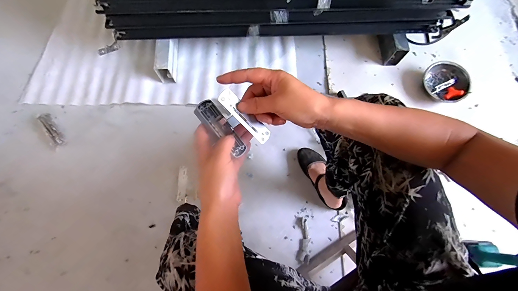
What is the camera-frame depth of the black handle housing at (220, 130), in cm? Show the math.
Edge pixels: (199, 103), (247, 150)
Physical size across the line of sight ≈ 10.4 cm
Size in pixels = √((247 - 199)² + (150 - 103)²) = 67 px
Focal length ≈ 230 px
Depth = focal length · physical size / size in pixels = 230 · 10.4 / 67 = 35.7 cm
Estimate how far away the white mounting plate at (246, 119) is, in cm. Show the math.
Edge pixels: (221, 92), (267, 140)
Physical size across the line of sight ≈ 9.8 cm
Size in pixels = √((267 - 221)² + (140 - 92)²) = 66 px
Depth = focal length · physical size / size in pixels = 230 · 9.8 / 66 = 34.2 cm
